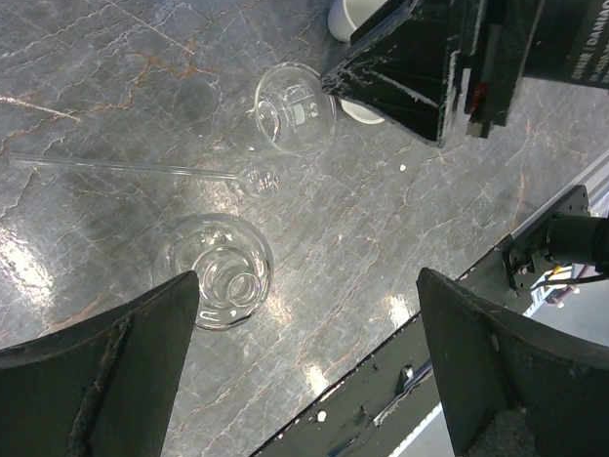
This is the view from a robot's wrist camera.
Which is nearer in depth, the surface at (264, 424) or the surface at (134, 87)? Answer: the surface at (134, 87)
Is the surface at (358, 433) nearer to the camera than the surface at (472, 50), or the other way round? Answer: the surface at (472, 50)
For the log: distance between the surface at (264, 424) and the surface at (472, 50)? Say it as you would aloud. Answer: twelve inches
